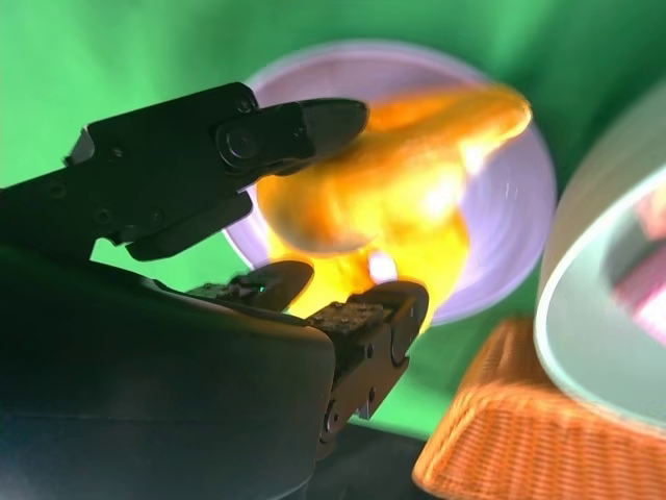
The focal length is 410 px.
Question: between the point at (x=516, y=320) and the point at (x=580, y=102) which is further from camera
Answer: The point at (x=516, y=320)

Question: Which sits further from the lens, the point at (x=611, y=78) or the point at (x=195, y=273)?
Answer: The point at (x=195, y=273)

Question: Checking: how far is the point at (x=538, y=48) from my camera right now in inches? Round it.
Answer: 7 inches

Question: Please give distance of the point at (x=195, y=273) from the point at (x=538, y=48). Measure in inches. Round it.
Answer: 12 inches

Question: Looking at this photo, what's the depth of the point at (x=253, y=64) in inches? Round it.
Answer: 8 inches

Question: At what distance from the camera does the point at (x=253, y=54) appear in inches? Round it.
Answer: 8 inches

